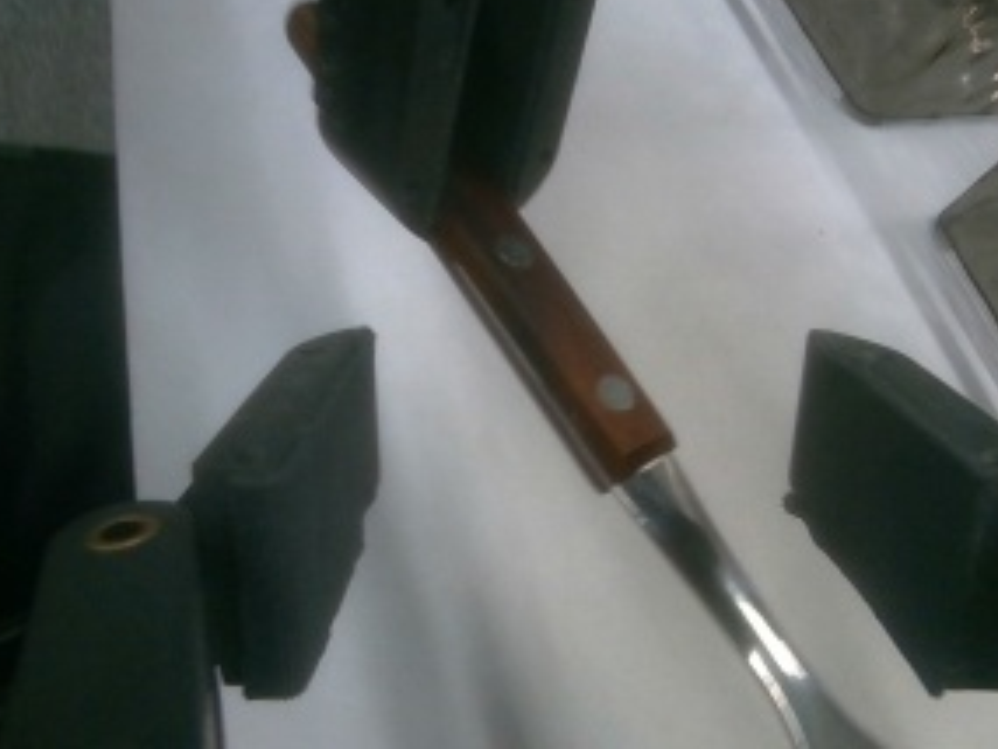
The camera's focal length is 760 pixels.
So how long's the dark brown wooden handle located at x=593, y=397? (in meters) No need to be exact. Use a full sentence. A ruler laid along the dark brown wooden handle located at x=593, y=397 would read about 0.05 metres.
